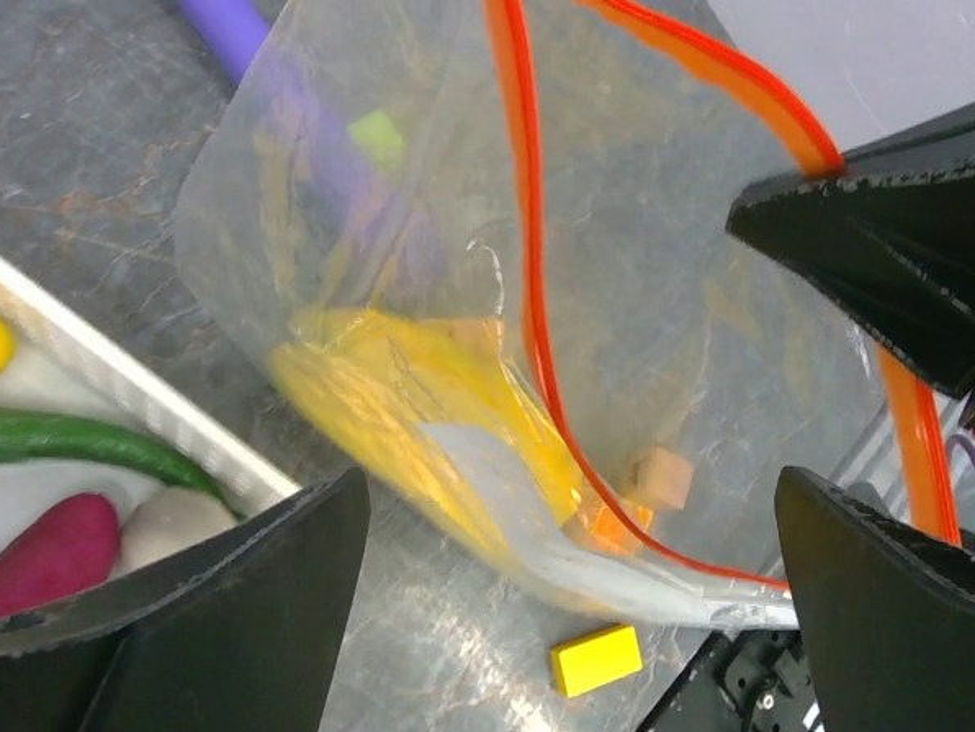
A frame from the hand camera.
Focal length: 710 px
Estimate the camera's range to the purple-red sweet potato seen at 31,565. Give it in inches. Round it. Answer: 10in.
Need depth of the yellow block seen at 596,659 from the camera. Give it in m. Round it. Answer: 0.40m.
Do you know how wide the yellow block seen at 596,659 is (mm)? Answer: 29mm.
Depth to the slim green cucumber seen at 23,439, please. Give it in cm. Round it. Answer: 28cm.
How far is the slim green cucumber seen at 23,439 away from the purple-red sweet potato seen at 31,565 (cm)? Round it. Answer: 5cm.
